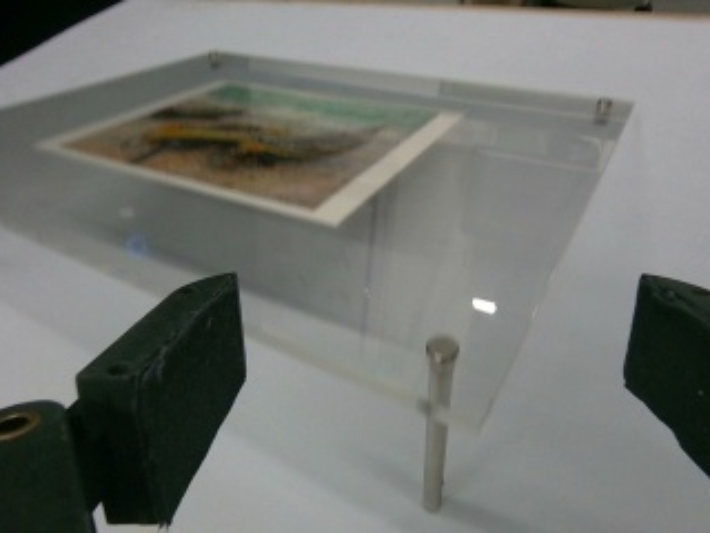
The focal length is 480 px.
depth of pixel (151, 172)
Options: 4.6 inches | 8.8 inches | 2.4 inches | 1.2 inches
8.8 inches
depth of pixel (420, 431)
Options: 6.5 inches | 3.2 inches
6.5 inches
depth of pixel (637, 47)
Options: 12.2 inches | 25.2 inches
12.2 inches
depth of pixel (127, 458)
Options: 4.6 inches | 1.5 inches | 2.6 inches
2.6 inches
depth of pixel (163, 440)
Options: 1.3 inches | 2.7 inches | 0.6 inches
2.7 inches
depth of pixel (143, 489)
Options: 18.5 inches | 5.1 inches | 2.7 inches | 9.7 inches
2.7 inches
